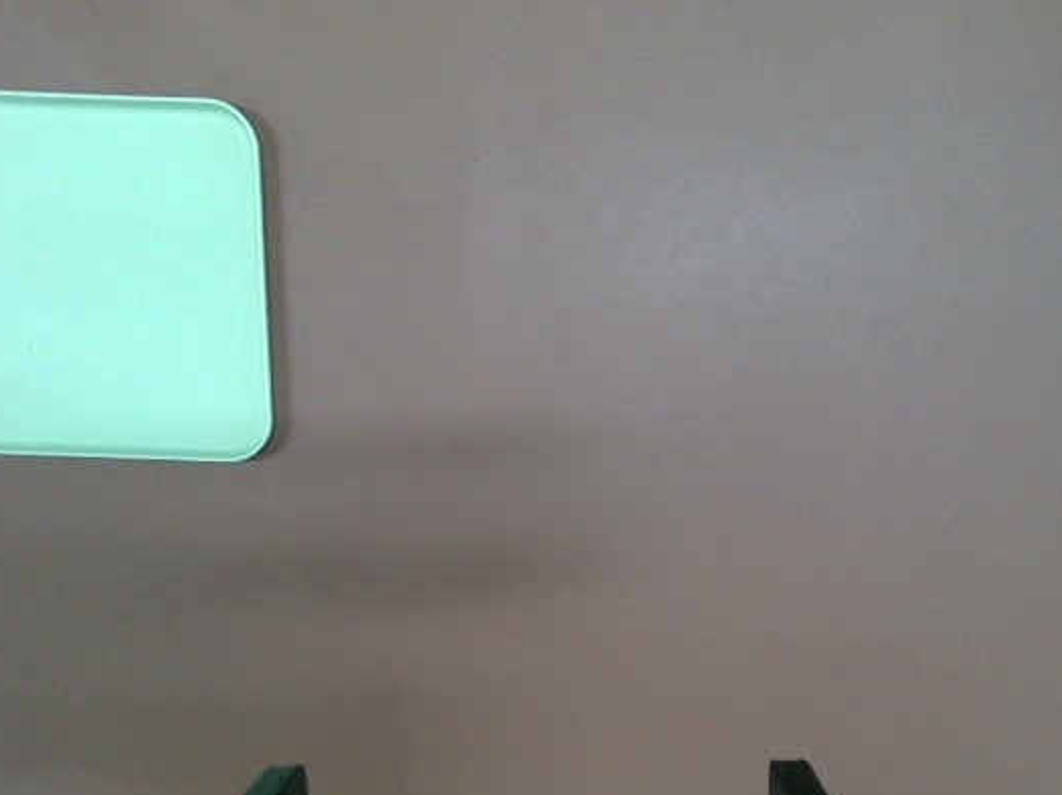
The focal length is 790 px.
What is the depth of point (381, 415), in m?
0.612
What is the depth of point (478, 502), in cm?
62.5
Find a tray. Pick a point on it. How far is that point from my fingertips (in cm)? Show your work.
Where the fingertips would meet: pixel (540, 773), depth ~ 16.4 cm
Tray: pixel (104, 268), depth ~ 59.1 cm
Forward = object depth - fingertip depth = 59.1 - 16.4 = 42.7 cm
Right of the fingertips ~ -36.1 cm
Down from the fingertips ~ -22.8 cm
Straight-line distance = sqrt(forward**2 + right**2 + down**2) = sqrt(42.7**2 + (-36.1)**2 + (-22.8)**2) = 60.4 cm
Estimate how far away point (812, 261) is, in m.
0.582
